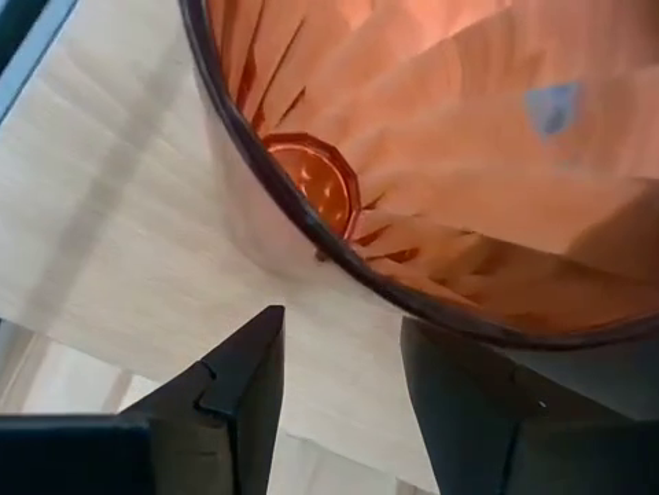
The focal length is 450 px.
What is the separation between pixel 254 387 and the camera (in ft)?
0.222

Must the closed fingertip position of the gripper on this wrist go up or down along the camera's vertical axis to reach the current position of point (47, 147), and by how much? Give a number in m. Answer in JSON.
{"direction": "up", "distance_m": 0.061}

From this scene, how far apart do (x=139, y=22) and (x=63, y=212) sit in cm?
8.8

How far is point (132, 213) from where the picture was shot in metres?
0.180

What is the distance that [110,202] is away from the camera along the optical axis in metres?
0.179

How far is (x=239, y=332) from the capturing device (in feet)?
0.286

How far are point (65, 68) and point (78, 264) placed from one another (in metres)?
0.082

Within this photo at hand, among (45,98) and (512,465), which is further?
(45,98)

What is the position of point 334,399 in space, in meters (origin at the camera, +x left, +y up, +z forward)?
(-0.002, -0.068, 0.198)

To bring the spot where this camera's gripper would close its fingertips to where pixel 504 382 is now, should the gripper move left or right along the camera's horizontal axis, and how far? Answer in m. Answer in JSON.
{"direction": "right", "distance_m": 0.022}

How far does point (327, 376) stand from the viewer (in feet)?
0.645

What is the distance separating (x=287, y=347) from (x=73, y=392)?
8.06 inches

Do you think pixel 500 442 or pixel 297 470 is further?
pixel 297 470

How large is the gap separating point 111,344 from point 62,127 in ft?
0.302

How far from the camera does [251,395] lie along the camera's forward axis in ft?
0.219

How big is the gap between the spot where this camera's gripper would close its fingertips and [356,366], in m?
0.096

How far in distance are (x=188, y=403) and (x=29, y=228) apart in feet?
0.510

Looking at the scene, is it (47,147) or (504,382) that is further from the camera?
(47,147)

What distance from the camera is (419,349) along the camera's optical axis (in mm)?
93

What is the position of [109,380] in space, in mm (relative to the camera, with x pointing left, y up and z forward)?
(158, -95, 310)

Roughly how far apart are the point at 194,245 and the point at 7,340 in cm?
21.0

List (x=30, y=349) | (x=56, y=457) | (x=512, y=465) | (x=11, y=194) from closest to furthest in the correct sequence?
(x=56, y=457)
(x=512, y=465)
(x=11, y=194)
(x=30, y=349)

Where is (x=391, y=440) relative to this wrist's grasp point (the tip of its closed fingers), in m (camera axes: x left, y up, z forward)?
(-0.023, -0.069, 0.094)

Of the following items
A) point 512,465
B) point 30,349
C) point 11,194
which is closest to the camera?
point 512,465

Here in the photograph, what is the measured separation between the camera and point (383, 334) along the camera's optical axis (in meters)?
0.204

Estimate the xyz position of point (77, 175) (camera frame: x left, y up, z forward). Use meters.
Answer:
(0.104, 0.030, 0.178)

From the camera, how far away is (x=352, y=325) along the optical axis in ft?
0.658
